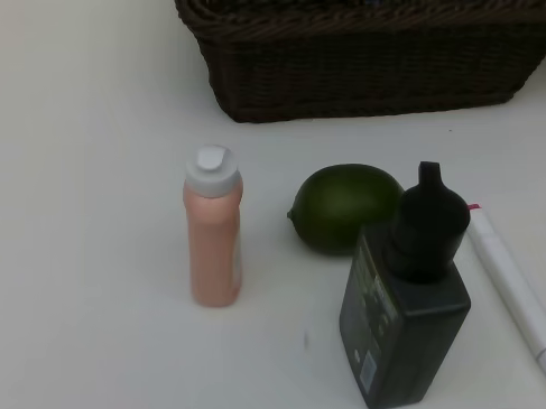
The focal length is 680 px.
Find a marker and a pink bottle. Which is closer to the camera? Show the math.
Marker: at (527, 304), depth ≈ 42.7 cm
Pink bottle: at (215, 241), depth ≈ 38.1 cm
Depths: 38.1 < 42.7
Answer: pink bottle
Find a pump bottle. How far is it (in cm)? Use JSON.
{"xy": [405, 304], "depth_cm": 30.9}
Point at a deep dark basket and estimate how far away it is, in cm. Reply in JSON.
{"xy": [375, 80], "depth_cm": 51.0}
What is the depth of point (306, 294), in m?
0.45
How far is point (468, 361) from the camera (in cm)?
41.6
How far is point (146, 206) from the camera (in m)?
0.49
